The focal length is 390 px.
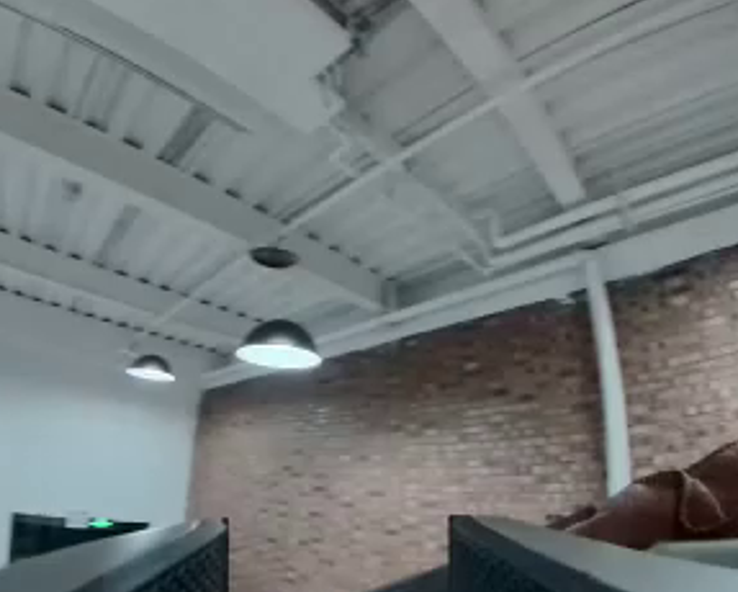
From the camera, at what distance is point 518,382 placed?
2.55m

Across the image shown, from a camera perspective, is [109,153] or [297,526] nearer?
[109,153]

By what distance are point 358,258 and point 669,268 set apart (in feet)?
7.67

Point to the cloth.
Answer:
(716, 490)

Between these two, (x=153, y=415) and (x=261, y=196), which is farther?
(x=153, y=415)

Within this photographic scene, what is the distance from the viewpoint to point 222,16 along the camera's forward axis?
124.1 cm

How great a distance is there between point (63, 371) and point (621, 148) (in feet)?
18.34

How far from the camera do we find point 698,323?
2.00m

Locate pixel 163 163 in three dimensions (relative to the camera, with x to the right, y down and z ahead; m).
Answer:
(-1.310, -0.878, 2.291)

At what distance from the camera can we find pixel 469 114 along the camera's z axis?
1.60 m

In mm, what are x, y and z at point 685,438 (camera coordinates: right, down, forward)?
(1821, 771, 1801)

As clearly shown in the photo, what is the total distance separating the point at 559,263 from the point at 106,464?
5135 mm

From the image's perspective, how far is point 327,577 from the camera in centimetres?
272.2

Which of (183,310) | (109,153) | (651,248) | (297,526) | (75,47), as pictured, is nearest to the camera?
(75,47)

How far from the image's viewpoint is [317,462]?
10.744 ft

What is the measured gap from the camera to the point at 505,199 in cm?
261.0

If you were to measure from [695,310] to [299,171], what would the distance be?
2628 millimetres

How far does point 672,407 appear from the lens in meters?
1.91
